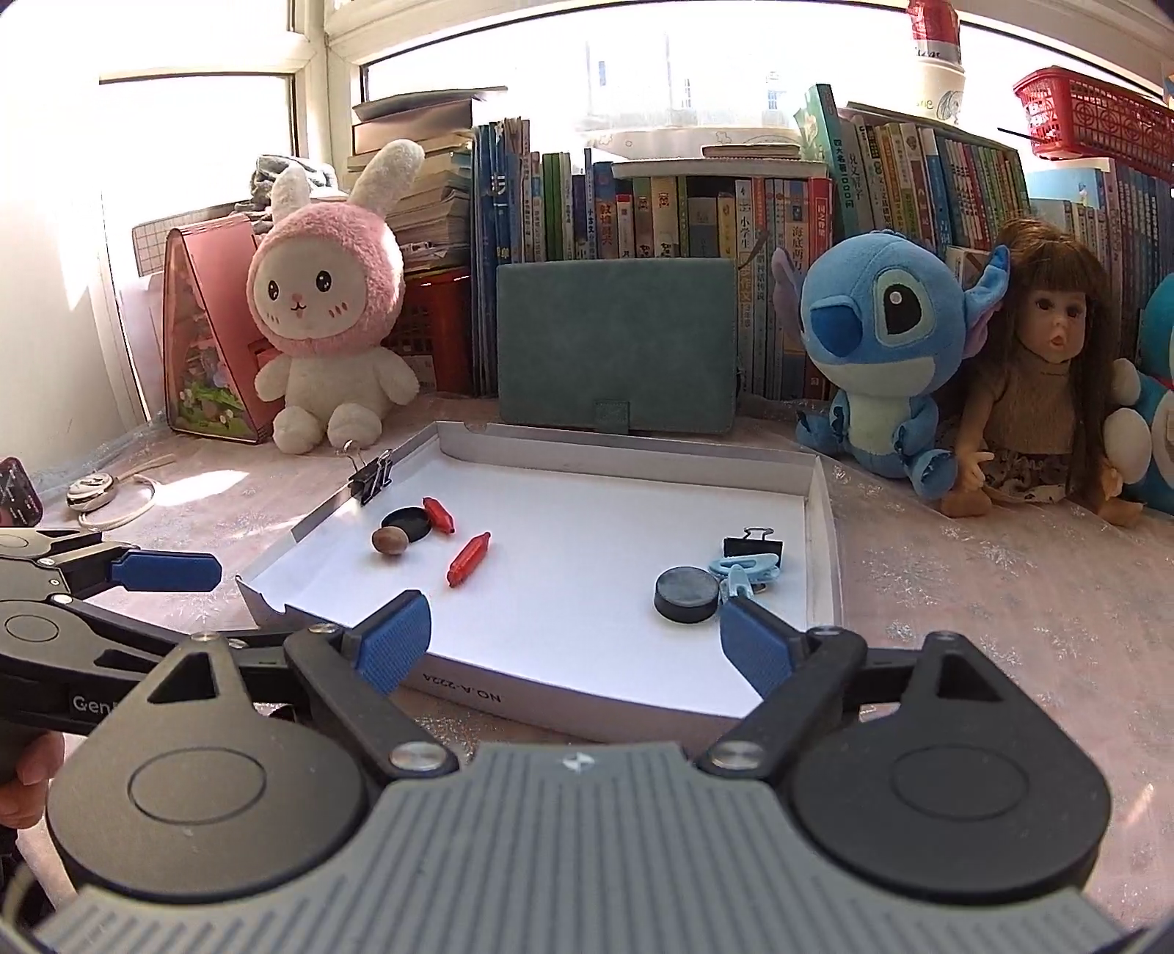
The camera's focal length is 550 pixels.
Q: For this image, determine the depth of the doll @ (1029, 442).
A: 120.6 inches B: 57.4 inches C: 27.3 inches D: 13.0 inches
A: D
Q: Do you know how wide the black puck @ (687, 591) is?
A: 2.9 inches B: 1.9 inches C: 0.8 inches D: 1.3 inches
A: D
Q: For the black disc @ (413, 521) and the black binder clip @ (743, 544), which is farther from the camera?
A: the black disc B: the black binder clip
A: A
